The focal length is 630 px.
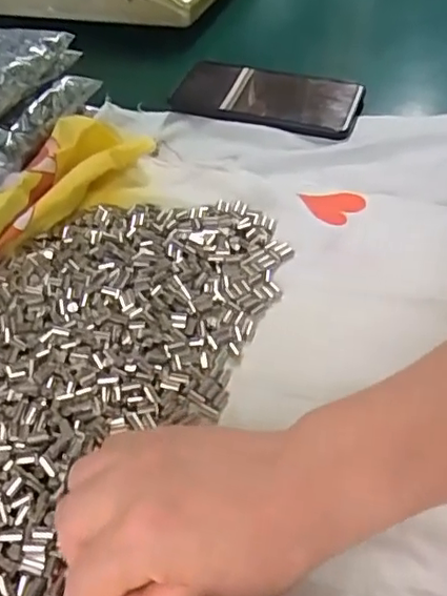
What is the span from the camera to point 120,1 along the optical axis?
65.4 centimetres

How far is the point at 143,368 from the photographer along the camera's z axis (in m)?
0.359

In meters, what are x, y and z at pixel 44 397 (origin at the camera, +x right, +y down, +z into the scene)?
(-0.096, 0.053, 0.336)

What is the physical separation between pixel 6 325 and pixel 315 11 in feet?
2.045

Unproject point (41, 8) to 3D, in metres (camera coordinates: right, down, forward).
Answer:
(-0.216, -0.345, 0.706)

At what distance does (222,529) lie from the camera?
0.241 m

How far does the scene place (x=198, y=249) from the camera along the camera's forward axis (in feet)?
1.411

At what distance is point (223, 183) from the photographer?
1.569 ft

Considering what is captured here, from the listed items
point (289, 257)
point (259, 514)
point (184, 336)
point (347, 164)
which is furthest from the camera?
point (347, 164)

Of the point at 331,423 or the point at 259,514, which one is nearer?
the point at 259,514

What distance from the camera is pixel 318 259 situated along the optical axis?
16.56 inches

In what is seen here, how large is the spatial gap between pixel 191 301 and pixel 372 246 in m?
0.127

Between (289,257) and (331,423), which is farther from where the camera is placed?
(289,257)

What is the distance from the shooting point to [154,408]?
347mm

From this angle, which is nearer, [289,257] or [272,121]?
[289,257]

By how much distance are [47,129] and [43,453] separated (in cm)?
27.8

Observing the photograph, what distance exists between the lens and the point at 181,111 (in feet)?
1.828

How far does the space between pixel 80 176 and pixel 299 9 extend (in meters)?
0.480

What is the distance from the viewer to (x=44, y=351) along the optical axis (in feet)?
1.170

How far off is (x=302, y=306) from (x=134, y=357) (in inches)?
4.34

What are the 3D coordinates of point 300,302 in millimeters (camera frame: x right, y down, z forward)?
(48, 2, 399)

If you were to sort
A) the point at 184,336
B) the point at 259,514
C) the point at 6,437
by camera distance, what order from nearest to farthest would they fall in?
the point at 259,514 → the point at 6,437 → the point at 184,336

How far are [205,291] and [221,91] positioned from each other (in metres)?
0.262
